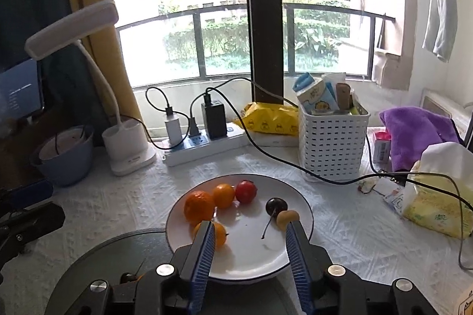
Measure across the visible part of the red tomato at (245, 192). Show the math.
Physical span ≈ 3.3 cm
Endpoints: (238, 201), (253, 182)
Apparent span = sqrt((253 - 238)^2 + (201 - 182)^2) = 24 px
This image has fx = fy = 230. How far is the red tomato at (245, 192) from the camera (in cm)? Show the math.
Distance = focal length * physical span / apparent span = 230 * 3.3 / 24 = 31.6 cm
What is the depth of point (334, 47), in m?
1.796
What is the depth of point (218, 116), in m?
0.434
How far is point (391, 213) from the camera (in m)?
0.287
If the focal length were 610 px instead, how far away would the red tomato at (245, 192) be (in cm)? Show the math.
Distance = focal length * physical span / apparent span = 610 * 3.3 / 24 = 83.9 cm
